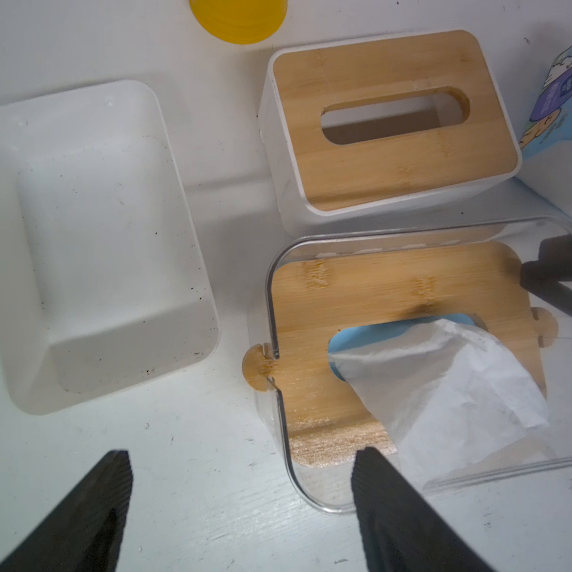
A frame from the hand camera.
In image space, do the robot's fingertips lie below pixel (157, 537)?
No

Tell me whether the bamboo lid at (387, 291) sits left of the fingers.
No

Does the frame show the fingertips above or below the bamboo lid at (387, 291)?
Below

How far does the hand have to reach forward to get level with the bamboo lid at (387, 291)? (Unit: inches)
About 4.2in

